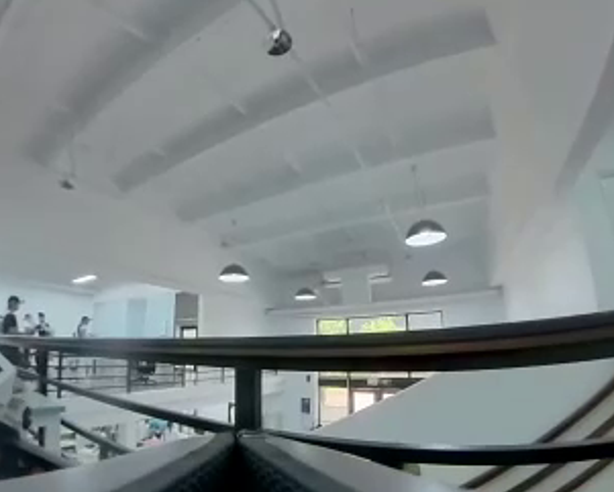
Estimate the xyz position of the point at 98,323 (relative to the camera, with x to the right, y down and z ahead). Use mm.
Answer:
(-3379, 1254, 4217)

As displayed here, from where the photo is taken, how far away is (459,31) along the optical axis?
2.74 meters

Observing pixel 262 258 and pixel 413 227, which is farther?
pixel 262 258

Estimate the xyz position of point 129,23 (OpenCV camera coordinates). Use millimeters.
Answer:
(-1435, -1996, 2111)

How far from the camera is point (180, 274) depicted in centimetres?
511.4

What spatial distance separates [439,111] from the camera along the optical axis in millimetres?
3745

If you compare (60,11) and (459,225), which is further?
(459,225)

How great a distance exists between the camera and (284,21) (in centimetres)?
253.5

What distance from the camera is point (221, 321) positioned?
5486 millimetres

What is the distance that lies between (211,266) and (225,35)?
4062mm

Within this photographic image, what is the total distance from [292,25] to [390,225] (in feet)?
13.39

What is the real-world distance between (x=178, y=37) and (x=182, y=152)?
71.54 inches

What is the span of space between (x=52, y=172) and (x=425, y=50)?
5.07 meters

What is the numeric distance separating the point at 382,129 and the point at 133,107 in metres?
3.10

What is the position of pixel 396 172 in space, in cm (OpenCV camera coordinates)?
(136.5, -110.6, 468.4)

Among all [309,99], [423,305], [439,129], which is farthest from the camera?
[423,305]

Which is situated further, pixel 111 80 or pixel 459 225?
pixel 459 225

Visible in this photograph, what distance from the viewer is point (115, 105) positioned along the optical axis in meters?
2.96

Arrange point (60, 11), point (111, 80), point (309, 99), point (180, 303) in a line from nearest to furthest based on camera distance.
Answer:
point (60, 11) < point (111, 80) < point (309, 99) < point (180, 303)

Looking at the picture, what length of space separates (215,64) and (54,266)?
12.235 ft

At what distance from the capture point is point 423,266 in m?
6.44

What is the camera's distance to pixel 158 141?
12.289 ft

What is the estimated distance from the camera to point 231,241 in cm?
590.4
